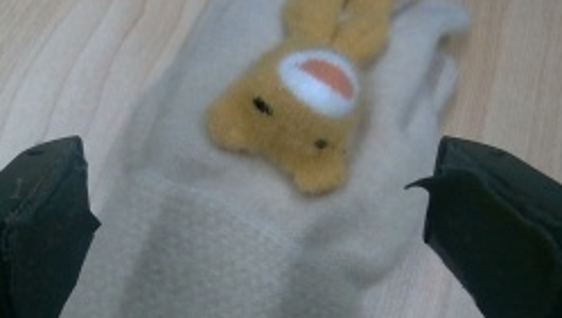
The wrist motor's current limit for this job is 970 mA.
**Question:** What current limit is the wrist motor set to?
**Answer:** 970 mA

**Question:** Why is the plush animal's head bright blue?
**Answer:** The plush animal's head is actually golden yellow, not blue.

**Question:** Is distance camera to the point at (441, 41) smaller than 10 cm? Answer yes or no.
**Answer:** no

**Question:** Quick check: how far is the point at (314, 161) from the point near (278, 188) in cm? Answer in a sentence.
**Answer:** The segment joining the point at (314, 161) and the point near (278, 188) has a length of 1.2 cm.

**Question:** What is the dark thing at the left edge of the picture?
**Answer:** It looks like one of the gripper's own black fingers.

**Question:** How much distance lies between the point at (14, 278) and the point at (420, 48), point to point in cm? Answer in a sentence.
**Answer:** Taking depth into account, the point at (14, 278) and the point at (420, 48) are 14.8 cm apart.

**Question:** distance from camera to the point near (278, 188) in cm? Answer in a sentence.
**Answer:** In camera coordinates, the point near (278, 188) has a depth of 13.3 cm.

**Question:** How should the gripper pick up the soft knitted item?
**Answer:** Pinch a fold of fabric gently.

